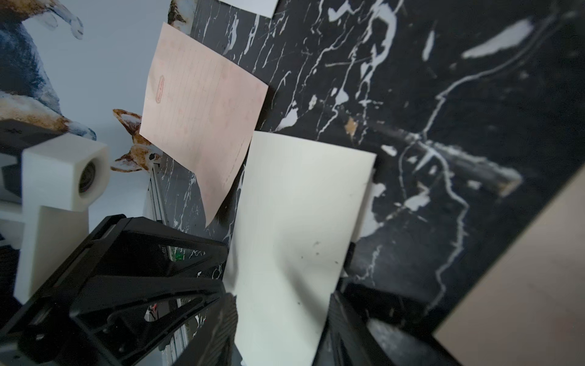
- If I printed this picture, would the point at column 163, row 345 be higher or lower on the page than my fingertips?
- lower
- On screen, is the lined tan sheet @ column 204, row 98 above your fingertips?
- yes
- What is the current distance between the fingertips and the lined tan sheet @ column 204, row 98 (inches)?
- 9 inches
